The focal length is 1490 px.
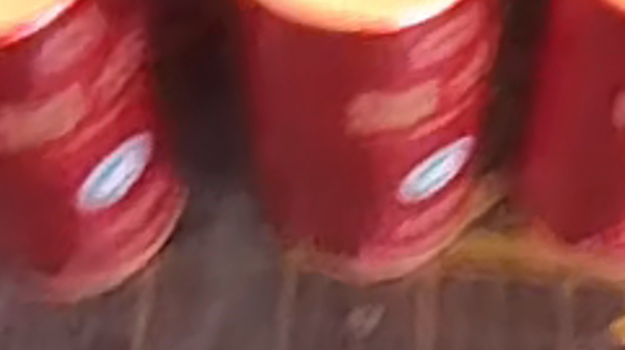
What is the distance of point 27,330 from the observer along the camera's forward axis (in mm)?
556

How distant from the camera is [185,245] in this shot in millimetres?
565

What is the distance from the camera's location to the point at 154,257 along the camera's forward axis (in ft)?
1.85

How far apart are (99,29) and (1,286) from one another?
15.4 centimetres

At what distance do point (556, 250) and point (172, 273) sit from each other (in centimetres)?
14.3

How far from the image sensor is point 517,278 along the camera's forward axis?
55.1 cm

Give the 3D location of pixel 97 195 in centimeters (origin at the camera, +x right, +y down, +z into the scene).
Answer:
(-7.1, 0.7, 50.8)

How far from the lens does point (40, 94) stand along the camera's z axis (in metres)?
0.45

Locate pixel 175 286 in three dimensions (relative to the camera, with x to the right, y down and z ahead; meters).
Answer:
(-0.050, 0.041, 0.560)

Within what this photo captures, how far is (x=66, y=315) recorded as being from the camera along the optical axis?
558mm

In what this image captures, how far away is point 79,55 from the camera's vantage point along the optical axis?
0.44 m

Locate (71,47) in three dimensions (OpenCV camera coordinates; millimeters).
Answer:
(-70, -37, 441)

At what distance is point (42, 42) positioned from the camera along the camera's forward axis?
0.44 meters

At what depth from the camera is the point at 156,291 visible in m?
0.56

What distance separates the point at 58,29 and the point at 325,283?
0.532 feet
